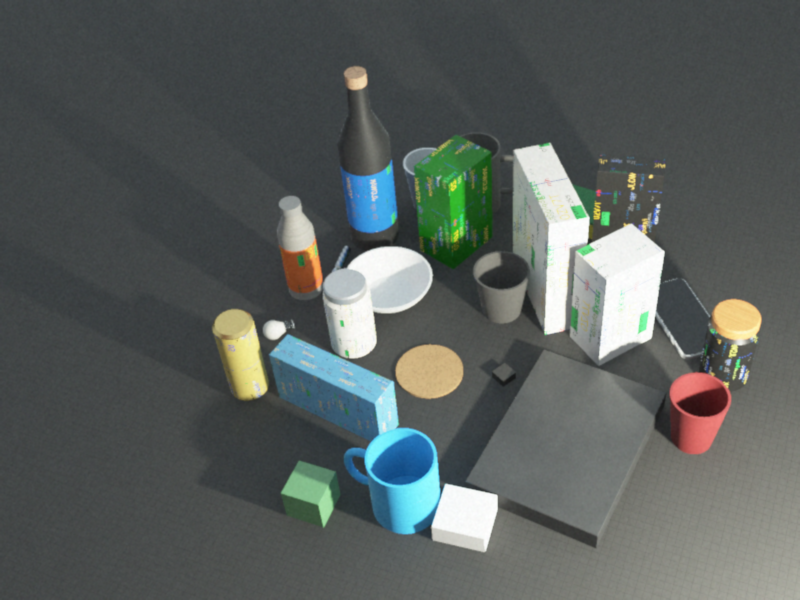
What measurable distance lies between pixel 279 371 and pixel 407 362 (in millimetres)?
184

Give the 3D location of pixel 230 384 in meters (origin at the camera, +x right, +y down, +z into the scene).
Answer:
(-0.229, 0.114, 1.423)

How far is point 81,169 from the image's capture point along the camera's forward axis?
1823 mm

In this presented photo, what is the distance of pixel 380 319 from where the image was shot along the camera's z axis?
60.11 inches

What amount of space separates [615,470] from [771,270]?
1.487ft

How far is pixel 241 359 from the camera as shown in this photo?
1.373m

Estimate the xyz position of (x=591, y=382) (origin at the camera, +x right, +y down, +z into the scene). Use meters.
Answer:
(0.252, 0.108, 1.383)

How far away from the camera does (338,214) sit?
169.3cm

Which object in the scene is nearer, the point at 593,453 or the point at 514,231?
the point at 593,453

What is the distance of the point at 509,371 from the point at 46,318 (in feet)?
2.292

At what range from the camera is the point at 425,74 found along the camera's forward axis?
1.947m

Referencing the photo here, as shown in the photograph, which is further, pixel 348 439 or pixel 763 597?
pixel 348 439

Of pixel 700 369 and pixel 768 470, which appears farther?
pixel 700 369

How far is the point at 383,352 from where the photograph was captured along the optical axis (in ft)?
4.863

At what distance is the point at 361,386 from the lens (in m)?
1.325

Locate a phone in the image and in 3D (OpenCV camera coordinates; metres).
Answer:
(682, 317), at (0.396, 0.025, 1.476)

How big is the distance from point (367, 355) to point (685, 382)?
43.7cm

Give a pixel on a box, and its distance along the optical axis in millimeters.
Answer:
(464, 517), 1251 millimeters

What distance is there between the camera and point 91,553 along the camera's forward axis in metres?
1.290
